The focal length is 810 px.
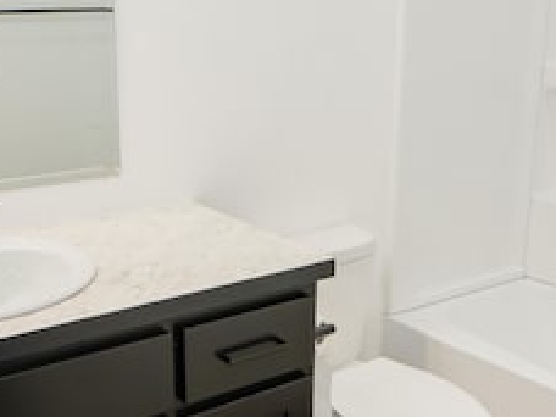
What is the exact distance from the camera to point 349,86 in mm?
2360

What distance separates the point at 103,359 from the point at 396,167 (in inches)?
53.8

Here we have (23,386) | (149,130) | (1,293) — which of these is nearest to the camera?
(23,386)

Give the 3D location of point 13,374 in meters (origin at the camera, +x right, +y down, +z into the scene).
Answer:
(-0.44, 0.27, 1.30)

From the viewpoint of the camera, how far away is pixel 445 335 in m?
2.48

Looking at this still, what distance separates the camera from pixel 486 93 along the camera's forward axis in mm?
2738

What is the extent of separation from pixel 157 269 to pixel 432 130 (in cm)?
130

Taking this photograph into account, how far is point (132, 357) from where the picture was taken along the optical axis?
144 cm

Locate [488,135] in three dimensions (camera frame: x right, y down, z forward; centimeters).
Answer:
(72, -25, 279)

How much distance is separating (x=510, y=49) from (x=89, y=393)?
6.49 ft

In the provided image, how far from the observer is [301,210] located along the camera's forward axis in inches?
91.7

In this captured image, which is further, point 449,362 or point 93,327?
point 449,362

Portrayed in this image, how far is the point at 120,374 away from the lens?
4.68 ft

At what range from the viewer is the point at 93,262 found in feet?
5.37

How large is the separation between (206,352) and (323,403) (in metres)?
0.75

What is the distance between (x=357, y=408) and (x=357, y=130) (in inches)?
32.5

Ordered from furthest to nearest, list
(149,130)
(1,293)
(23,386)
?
(149,130), (1,293), (23,386)

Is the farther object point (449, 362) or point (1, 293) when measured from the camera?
point (449, 362)

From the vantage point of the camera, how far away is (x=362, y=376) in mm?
2221

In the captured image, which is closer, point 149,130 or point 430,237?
point 149,130

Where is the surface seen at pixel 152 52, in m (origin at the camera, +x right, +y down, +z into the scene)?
(-0.31, -0.38, 1.97)

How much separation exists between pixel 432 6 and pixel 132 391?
1.58m

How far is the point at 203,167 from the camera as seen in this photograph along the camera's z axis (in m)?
2.12
